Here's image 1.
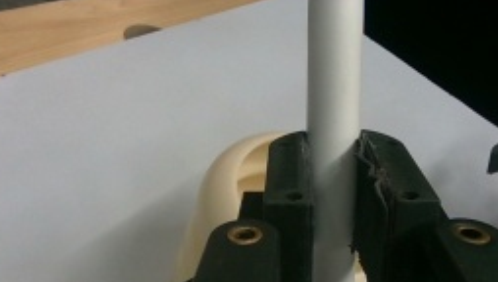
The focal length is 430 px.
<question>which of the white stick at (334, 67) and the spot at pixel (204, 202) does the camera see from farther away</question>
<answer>The spot at pixel (204, 202).</answer>
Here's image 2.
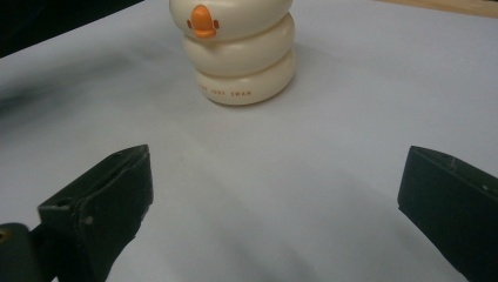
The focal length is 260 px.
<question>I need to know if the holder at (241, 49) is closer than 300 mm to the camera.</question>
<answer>Yes.</answer>
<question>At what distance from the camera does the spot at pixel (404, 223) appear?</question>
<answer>About 149 mm.</answer>
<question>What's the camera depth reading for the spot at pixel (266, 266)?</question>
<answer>About 146 mm.</answer>
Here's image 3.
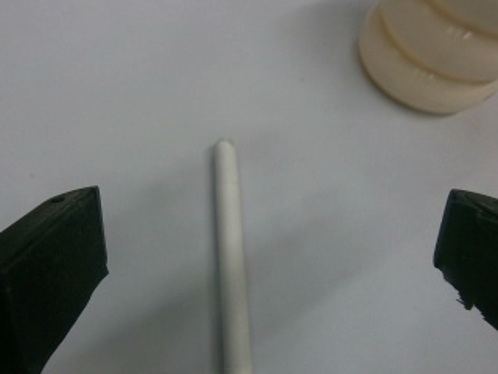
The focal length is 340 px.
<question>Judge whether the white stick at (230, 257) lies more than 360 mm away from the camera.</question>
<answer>No.</answer>
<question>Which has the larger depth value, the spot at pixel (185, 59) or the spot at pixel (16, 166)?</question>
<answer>The spot at pixel (185, 59).</answer>
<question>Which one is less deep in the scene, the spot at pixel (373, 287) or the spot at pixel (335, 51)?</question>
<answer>The spot at pixel (373, 287).</answer>
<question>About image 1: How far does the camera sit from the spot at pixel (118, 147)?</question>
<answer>About 310 mm.</answer>
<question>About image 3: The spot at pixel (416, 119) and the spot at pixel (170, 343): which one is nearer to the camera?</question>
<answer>The spot at pixel (170, 343).</answer>
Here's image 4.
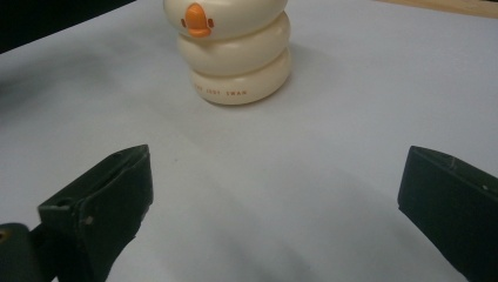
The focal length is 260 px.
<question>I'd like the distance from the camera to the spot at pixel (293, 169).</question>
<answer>About 185 mm.</answer>
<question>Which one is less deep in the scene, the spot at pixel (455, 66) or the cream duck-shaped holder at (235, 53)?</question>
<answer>The cream duck-shaped holder at (235, 53).</answer>
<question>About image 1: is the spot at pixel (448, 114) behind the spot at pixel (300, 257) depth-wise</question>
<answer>Yes.</answer>
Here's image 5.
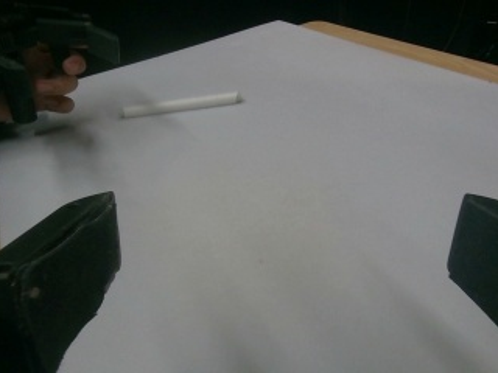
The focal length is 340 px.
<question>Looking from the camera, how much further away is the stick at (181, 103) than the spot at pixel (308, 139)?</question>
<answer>About 66 mm.</answer>
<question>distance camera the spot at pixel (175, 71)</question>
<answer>About 492 mm.</answer>
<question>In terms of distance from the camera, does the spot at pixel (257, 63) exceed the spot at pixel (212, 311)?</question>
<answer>Yes.</answer>
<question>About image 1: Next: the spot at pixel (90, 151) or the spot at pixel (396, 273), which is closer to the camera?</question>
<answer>The spot at pixel (396, 273).</answer>
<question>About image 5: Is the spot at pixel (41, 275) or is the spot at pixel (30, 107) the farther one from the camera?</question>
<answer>The spot at pixel (30, 107).</answer>
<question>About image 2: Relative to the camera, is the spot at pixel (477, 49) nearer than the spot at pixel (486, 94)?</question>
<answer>No.</answer>
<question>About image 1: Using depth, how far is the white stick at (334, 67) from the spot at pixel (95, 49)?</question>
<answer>About 330 mm.</answer>
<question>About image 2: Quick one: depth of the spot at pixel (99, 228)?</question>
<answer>About 61 mm.</answer>
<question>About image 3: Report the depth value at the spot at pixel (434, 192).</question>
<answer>About 214 mm.</answer>
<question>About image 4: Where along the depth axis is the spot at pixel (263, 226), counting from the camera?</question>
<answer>About 160 mm.</answer>
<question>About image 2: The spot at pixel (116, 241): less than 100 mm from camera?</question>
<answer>Yes.</answer>
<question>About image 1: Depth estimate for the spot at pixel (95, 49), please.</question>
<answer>About 375 mm.</answer>
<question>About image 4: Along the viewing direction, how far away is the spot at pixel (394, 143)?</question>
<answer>About 186 mm.</answer>
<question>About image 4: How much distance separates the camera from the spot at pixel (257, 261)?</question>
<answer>About 147 mm.</answer>
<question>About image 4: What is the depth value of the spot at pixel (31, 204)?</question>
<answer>About 201 mm.</answer>
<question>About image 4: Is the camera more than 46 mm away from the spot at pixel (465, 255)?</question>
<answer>Yes.</answer>
